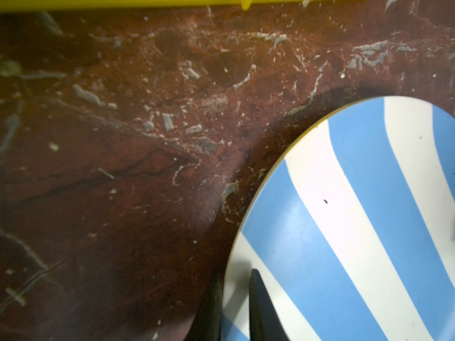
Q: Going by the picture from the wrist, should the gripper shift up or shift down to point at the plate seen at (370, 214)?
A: up
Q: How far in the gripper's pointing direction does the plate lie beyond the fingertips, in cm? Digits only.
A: 3.1
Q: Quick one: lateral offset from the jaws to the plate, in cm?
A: right 8.4
